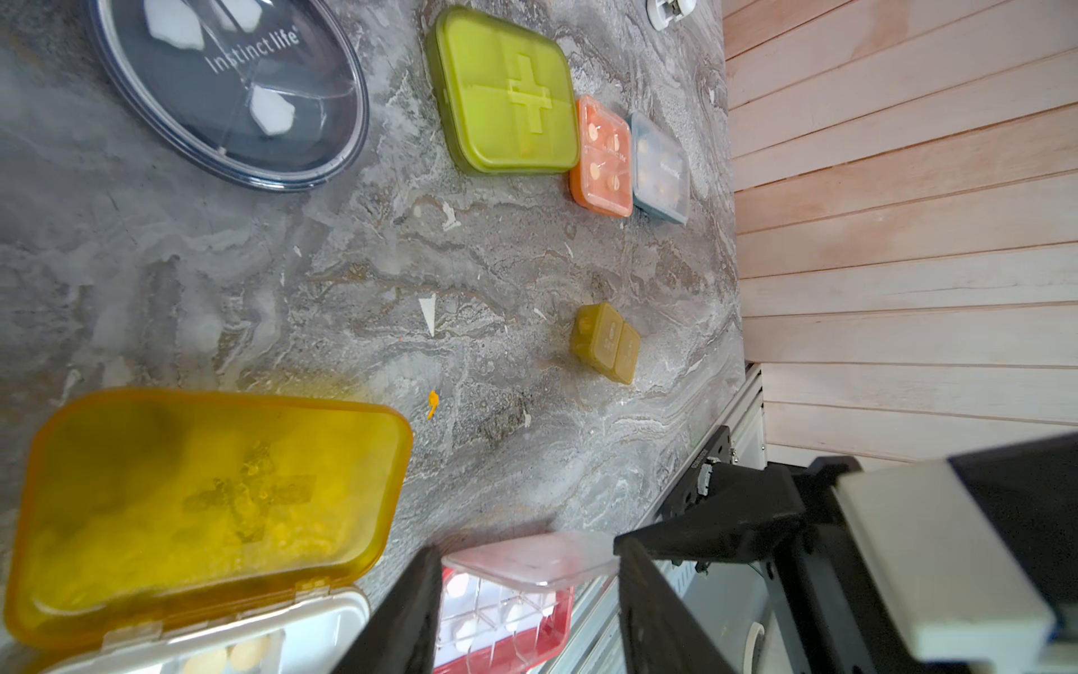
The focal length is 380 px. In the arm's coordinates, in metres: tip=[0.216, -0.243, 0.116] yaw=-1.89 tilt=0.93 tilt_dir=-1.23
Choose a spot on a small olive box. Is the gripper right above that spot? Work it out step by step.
Small olive box: pixel (605, 342)
Spot straight below the gripper: (371, 481)
Error right in the image ≈ 0.155 m
Error up in the image ≈ 0.059 m
Image right, in the arm's axes = (cos(yaw), sin(yaw)) = (cos(-1.89), sin(-1.89)) = (-0.314, -0.949)
Image up, in the arm's axes = (-sin(yaw), cos(yaw)) = (0.949, -0.314)
Move = error right · image right + error up · image up = 0.155 · (-0.314, -0.949) + 0.059 · (0.949, -0.314) = (0.007, -0.166) m
Target = tip + move = (0.216, -0.243) + (0.007, -0.166) = (0.223, -0.409) m
Distance to move = √(0.007² + (-0.166)²) = 0.166 m
Lined up (within 0.02 m)? 0.166 ≥ 0.02, so no
